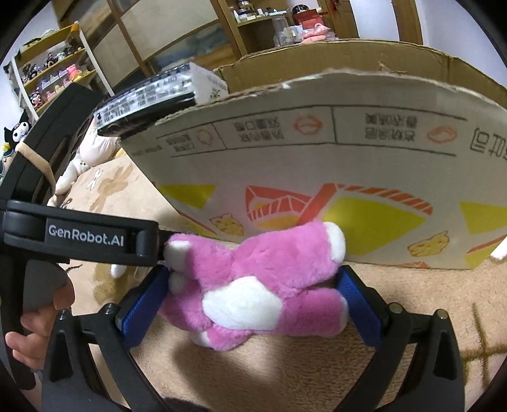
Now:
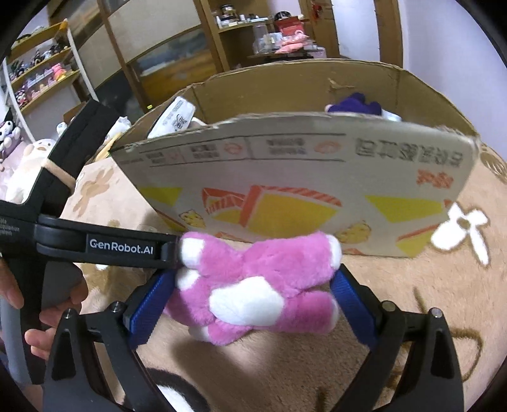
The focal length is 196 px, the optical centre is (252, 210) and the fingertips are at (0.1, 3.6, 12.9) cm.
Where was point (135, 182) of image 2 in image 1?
[152, 177]
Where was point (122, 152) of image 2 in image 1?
[133, 139]
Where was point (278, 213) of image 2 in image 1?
[350, 221]
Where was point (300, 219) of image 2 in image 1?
[376, 230]
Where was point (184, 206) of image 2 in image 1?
[218, 208]
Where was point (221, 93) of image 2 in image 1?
[254, 76]
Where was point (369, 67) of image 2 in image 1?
[419, 51]
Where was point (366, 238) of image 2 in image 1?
[440, 250]
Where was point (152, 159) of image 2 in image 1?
[176, 146]
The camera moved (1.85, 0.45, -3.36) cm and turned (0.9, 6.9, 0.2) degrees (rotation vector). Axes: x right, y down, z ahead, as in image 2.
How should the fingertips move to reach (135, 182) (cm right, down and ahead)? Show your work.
Match in image 1: (152, 177)
Lens distortion: too large to triangulate
Depth by eye ≈ 14.2 cm
Right of the camera ≈ -9.8 cm
Down from the camera ≈ -2.4 cm
Offset = (right, down, depth) − fingertips = (-9.8, -2.4, 14.2) − (0.1, 3.6, 12.9) = (-9.9, -6.0, 1.3) cm
Is that point where the fingertips would close? no
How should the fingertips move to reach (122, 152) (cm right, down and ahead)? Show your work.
Match in image 1: (133, 139)
Lens distortion: too large to triangulate
Depth by eye ≈ 11.2 cm
Right of the camera ≈ -9.2 cm
Down from the camera ≈ -4.1 cm
Offset = (right, down, depth) − fingertips = (-9.2, -4.1, 11.2) − (0.1, 3.6, 12.9) = (-9.3, -7.7, -1.7) cm
Is that point where the fingertips would close? no
